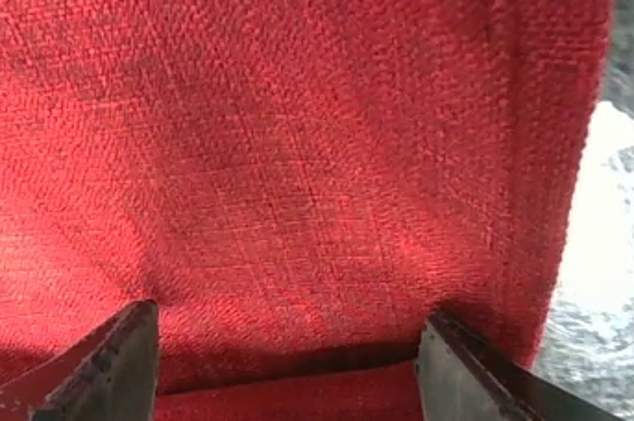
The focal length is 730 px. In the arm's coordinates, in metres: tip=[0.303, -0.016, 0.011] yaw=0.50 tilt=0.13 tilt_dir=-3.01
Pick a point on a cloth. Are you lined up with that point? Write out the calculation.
Cloth: at (241, 54)
Where the gripper would land: (279, 322)
Gap right in the picture ≈ -0.004 m
Gap up in the picture ≈ 0.065 m
Picture right, in the arm's axes = (cos(yaw), sin(yaw)) = (cos(0.50), sin(0.50)) = (0.878, 0.479)
Picture up, in the arm's axes = (-sin(yaw), cos(yaw)) = (-0.479, 0.878)
Move = gap right * picture right + gap up * picture up = -0.004 * (0.878, 0.479) + 0.065 * (-0.479, 0.878) = (-0.035, 0.055) m
New position = tip + move = (0.303, -0.016) + (-0.035, 0.055) = (0.268, 0.039) m
Distance to move = sqrt((-0.035)^2 + 0.055^2) = 0.065 m
Lined up (within 0.02 m)? 0.065 >= 0.02, so no
